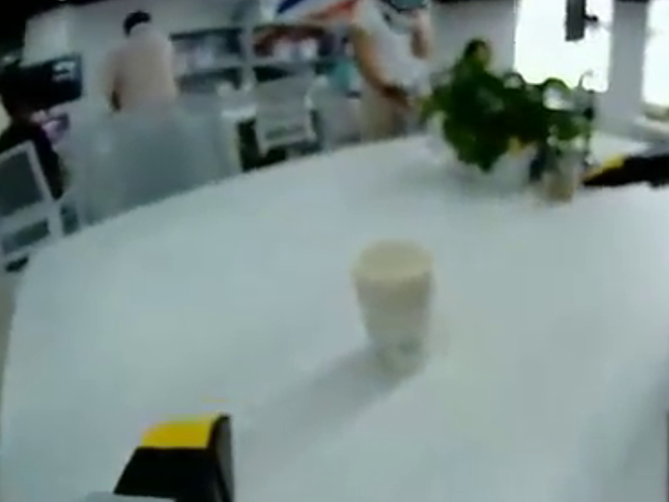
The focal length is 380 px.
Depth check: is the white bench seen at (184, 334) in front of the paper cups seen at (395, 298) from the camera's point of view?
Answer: no
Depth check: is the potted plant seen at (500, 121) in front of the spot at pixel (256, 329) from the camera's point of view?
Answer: no
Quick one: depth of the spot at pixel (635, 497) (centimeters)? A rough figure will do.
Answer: 18 centimeters from the camera.
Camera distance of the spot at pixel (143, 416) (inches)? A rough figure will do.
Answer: Somewhere near 13 inches.
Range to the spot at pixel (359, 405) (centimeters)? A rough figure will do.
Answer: 34 centimeters.
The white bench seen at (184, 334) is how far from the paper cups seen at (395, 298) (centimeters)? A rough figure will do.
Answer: It's about 29 centimeters.
